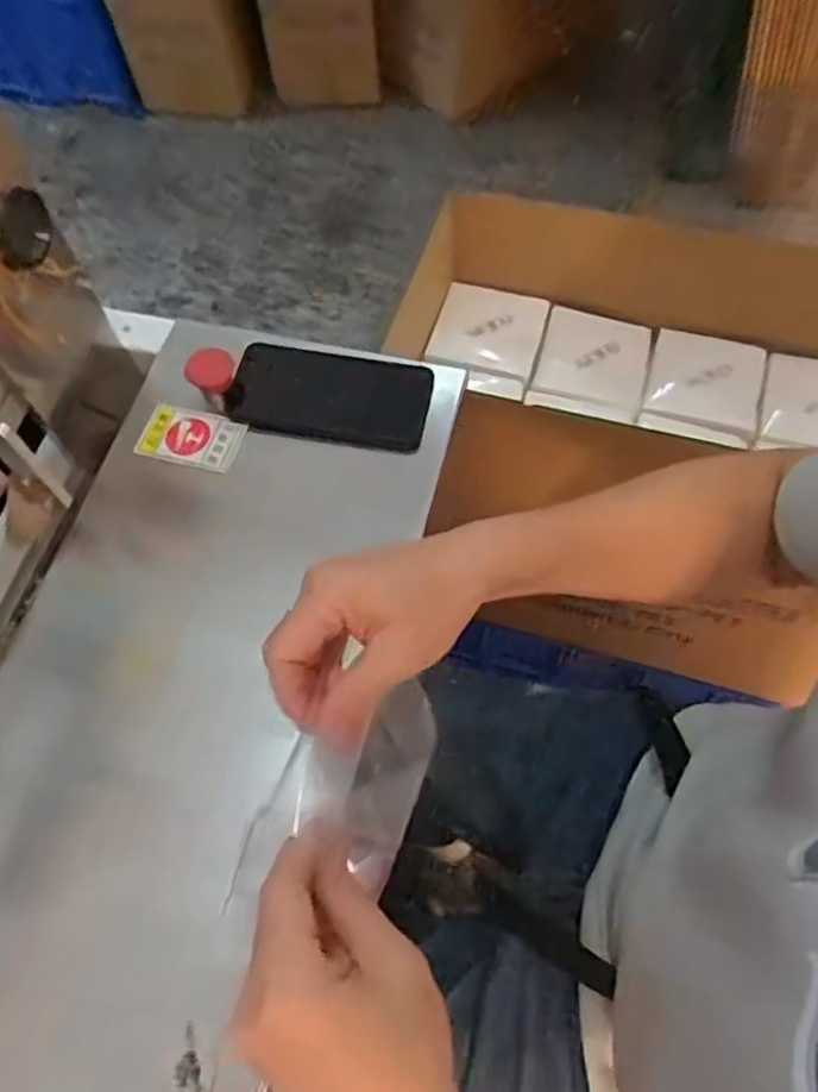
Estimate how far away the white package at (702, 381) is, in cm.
82.4
